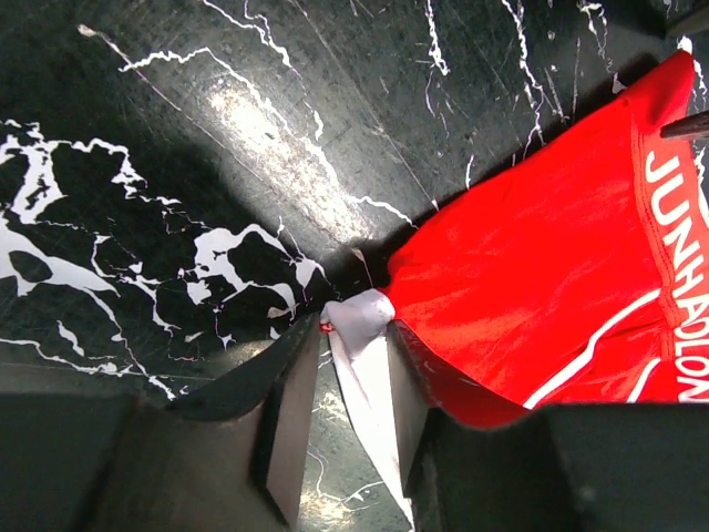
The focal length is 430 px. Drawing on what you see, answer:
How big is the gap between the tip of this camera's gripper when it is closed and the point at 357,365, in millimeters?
18

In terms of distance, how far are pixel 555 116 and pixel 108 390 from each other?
0.182m

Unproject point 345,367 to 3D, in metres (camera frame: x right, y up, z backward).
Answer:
(-0.004, -0.036, -0.161)

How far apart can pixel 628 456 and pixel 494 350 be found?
167mm

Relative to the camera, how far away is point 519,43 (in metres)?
0.145

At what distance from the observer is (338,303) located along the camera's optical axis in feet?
0.490

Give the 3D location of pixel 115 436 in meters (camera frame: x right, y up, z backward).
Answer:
(-0.018, -0.012, -0.032)

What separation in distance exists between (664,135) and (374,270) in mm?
130

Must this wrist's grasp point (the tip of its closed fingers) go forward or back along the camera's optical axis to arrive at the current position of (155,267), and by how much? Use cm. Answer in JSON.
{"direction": "back", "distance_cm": 2.8}

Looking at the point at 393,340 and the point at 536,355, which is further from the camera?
the point at 536,355

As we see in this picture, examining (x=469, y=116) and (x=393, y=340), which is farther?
(x=469, y=116)

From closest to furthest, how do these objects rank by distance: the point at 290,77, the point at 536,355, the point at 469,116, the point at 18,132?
the point at 18,132 < the point at 290,77 < the point at 469,116 < the point at 536,355

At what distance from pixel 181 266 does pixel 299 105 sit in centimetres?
5.7

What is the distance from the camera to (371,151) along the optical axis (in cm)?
13.7

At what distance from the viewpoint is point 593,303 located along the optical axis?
204mm

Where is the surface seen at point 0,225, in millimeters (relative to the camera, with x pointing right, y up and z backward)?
(-85, 11, -102)

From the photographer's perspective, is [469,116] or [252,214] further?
[469,116]

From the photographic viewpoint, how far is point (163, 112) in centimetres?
10.7

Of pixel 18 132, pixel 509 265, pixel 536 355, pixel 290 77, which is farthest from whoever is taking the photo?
pixel 536 355

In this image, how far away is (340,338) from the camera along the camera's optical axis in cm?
15.4

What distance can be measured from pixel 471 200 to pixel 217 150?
9.1cm

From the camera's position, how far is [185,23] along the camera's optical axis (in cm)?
10.2

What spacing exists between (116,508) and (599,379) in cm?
25.3

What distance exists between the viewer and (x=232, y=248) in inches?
5.08

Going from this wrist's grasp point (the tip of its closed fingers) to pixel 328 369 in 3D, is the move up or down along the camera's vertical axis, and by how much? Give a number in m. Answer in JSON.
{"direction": "down", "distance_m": 0.018}

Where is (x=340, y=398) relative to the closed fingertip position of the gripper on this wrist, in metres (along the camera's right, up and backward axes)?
(-0.004, -0.032, -0.023)

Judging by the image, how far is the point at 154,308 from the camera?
126mm
